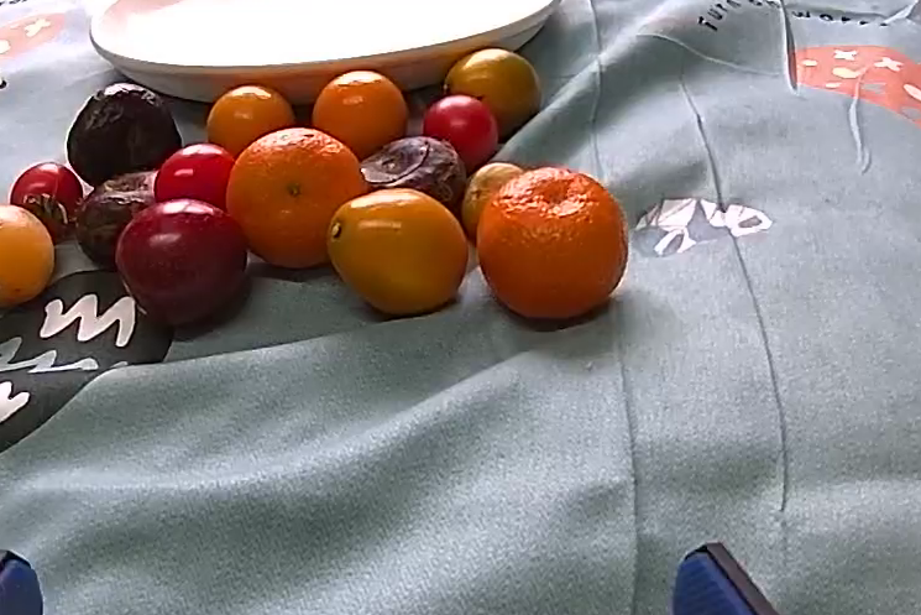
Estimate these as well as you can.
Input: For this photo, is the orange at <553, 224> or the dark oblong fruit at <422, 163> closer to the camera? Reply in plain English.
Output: For the orange at <553, 224> versus the dark oblong fruit at <422, 163>, closer to the camera is the orange.
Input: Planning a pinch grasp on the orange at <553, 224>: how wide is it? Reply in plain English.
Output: Width-wise, the orange at <553, 224> comes in at 4.5 centimeters.
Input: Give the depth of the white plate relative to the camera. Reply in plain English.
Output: From where the picture was taken, the white plate is about 42.2 centimeters away.
